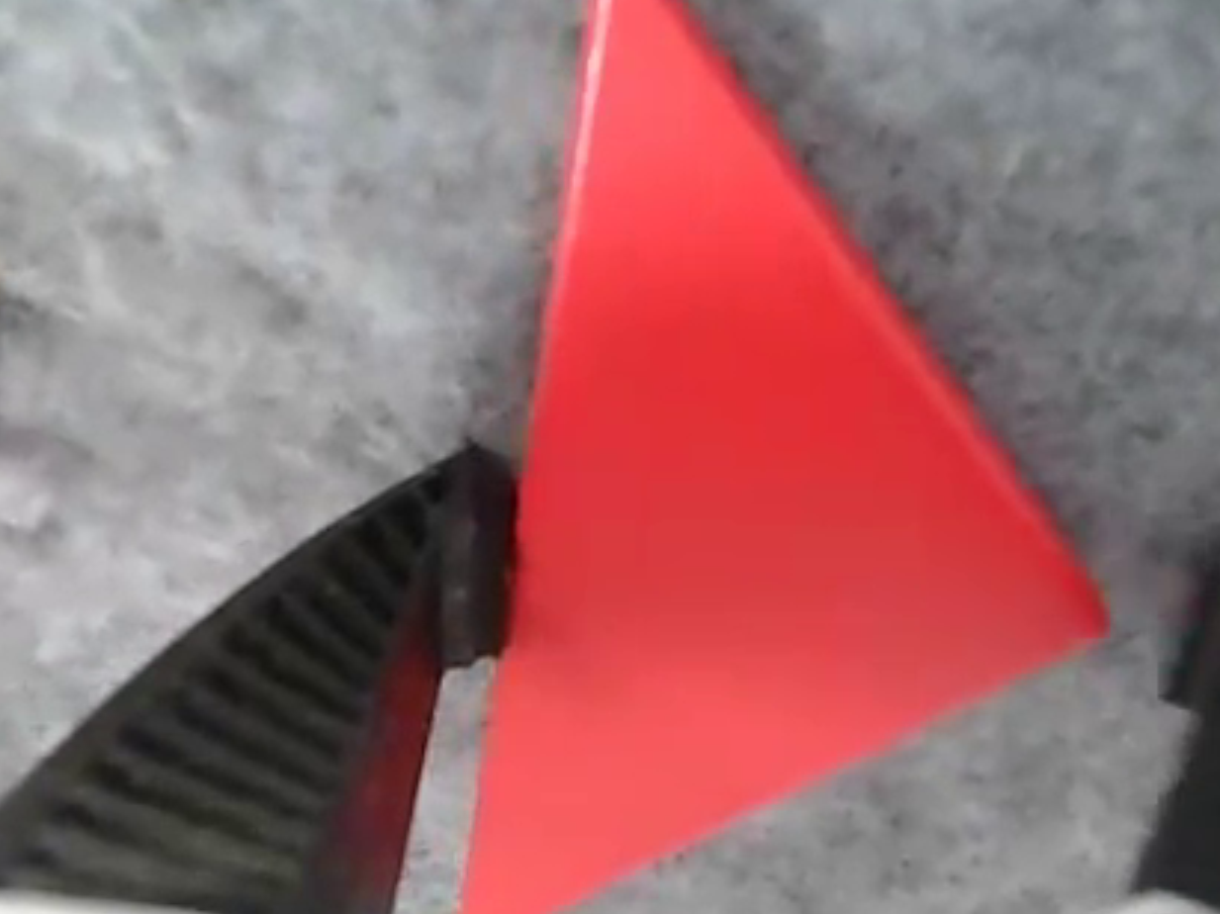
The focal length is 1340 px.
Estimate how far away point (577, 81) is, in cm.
9.9
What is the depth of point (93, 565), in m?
0.121
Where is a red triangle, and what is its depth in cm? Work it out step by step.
Pixel: (788, 556)
Opposite edges: (530, 440), (1042, 511)
Span in the image = sqrt((1042 - 530)^2 + (511 - 440)^2) = 517 px
Real span: about 4.1 cm
Depth = focal length * real span / span in the image = 1340 * 4.1 / 517 = 10.6 cm
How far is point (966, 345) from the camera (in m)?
0.109
